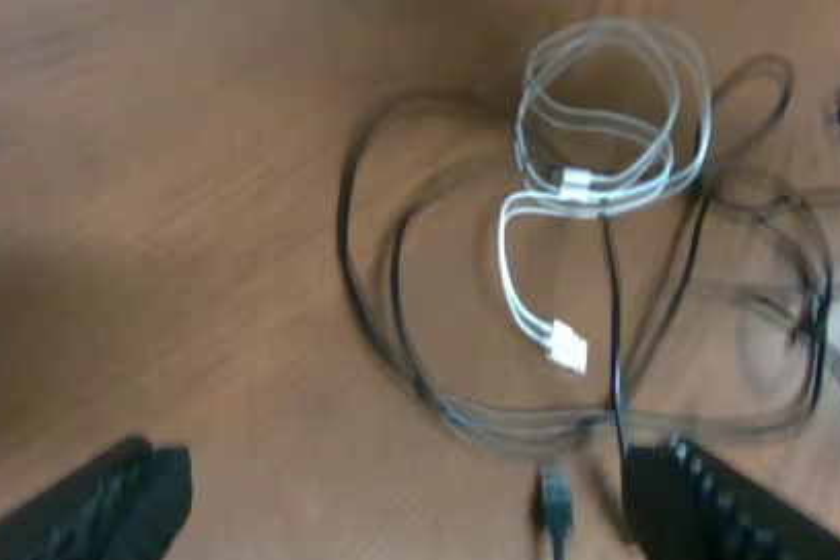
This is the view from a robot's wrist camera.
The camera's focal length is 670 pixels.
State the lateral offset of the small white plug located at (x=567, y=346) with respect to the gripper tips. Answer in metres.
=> Roughly 0.087 metres right.
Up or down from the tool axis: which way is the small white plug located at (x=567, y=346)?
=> Move down.
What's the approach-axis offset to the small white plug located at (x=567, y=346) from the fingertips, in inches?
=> Approx. 9.3 inches.
